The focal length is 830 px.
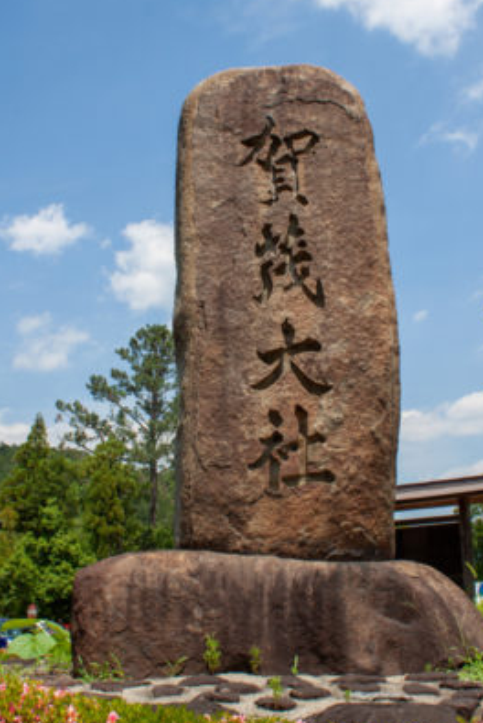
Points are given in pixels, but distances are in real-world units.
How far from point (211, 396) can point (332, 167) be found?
6.11 feet

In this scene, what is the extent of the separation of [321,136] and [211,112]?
2.83ft

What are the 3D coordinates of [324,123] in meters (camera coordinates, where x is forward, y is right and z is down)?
(6.04, 0.61, -1.74)

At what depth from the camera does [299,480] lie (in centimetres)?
540

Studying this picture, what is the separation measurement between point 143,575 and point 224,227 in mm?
2490

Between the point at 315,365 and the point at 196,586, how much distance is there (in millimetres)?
1651

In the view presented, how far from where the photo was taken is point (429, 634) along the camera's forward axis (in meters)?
4.62

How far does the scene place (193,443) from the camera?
218 inches

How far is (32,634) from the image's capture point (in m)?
7.35

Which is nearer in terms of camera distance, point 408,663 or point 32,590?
point 408,663

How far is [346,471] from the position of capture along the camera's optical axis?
5.39m

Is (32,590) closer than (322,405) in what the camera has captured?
No

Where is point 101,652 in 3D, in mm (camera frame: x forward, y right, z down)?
(4746, -798, 1660)

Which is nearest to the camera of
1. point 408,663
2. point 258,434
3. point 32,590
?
point 408,663

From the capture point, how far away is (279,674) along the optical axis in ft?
15.3

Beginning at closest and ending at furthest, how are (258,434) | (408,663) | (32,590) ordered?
(408,663), (258,434), (32,590)

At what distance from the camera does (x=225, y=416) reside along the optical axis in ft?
18.1

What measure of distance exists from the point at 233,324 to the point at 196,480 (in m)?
1.08

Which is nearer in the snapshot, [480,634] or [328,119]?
[480,634]

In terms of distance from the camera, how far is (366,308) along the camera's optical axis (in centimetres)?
561

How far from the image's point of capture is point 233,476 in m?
5.42

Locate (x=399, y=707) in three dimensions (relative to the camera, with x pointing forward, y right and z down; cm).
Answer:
(347, 67, 146)

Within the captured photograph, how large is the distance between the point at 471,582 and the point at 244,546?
8.50 meters
